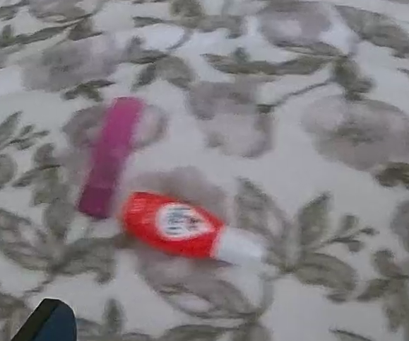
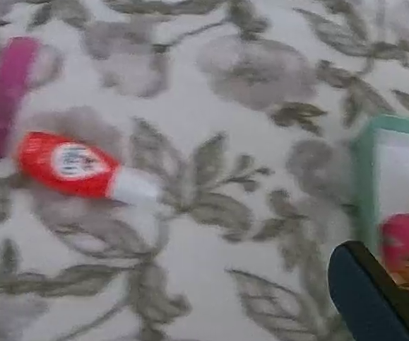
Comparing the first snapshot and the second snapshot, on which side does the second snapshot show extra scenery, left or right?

Right.

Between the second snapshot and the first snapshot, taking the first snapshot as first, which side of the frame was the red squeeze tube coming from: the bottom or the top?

The bottom.

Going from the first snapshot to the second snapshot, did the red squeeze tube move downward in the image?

No.

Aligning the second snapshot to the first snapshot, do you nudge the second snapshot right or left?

Right.

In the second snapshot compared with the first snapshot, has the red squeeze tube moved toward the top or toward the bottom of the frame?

Toward the top.

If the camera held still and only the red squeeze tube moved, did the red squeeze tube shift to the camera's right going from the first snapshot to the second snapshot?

No.

